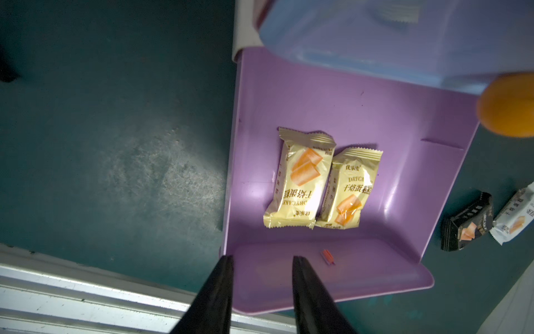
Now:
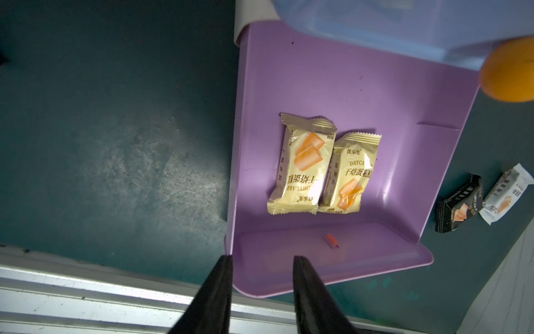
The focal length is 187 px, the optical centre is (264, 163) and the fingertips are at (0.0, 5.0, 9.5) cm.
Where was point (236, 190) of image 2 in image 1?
[232, 202]
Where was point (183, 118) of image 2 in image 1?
[183, 131]
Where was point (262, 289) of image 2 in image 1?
[254, 305]
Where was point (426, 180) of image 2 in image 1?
[429, 198]
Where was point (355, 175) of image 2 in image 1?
[354, 191]
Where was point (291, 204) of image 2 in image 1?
[288, 218]
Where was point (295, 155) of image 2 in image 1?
[292, 170]
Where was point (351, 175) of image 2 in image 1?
[349, 191]
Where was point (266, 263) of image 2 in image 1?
[261, 277]
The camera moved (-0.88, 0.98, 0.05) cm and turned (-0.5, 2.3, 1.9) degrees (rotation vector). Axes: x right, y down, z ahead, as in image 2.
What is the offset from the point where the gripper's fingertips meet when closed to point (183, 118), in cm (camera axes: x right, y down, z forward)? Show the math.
Match in image 1: (183, 131)
Lens distortion: small, but non-square pixels can throw off triangulation
Estimated depth ≈ 14.6 cm
Right of the camera ≈ -6.3 cm
Down from the camera ≈ -3.3 cm
Offset = (right, down, depth) - fingertips = (-6.3, -3.3, 14.6) - (0.0, 5.0, 9.5) = (-6.3, -8.3, 5.1) cm
Would the fingertips close on that exact spot? no
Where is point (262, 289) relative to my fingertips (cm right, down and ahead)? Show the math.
Match in image 1: (254, 305)
Lens distortion: small
With the camera's turn undone = (254, 305) rotated by (0.5, -2.3, -1.9) degrees = (251, 303)
Parallax in y = 303 - 289 = 14 px
Pixels from centre = 303 - 163 = 140 px
Depth = (focal length · move down - pixels from centre · move ahead) / parallax = (187 · 0.98 - 140 · 0.05) / 14 = (183.26 - 7) / 14 = 176.26 / 14 = 12.6 cm
Right of the camera ≈ -0.2 cm
Down from the camera ≈ 7.9 cm
Offset = (right, down, depth) - fingertips = (-0.2, 7.9, 12.6) - (0.0, 5.0, 9.5) = (-0.2, 2.9, 3.1) cm
Would the fingertips close on that exact spot? no
